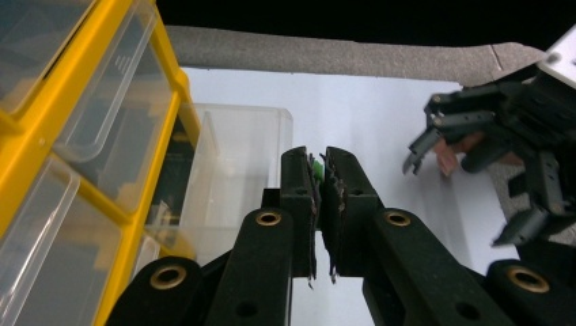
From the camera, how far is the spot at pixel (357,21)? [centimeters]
124 centimeters

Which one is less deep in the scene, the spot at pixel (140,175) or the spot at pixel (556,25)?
The spot at pixel (140,175)

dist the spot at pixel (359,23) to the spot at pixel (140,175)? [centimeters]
127 centimeters

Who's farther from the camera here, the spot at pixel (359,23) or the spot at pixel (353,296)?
The spot at pixel (359,23)

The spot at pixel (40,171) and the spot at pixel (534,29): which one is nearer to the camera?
The spot at pixel (40,171)

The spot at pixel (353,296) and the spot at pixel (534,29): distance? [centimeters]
150 centimeters

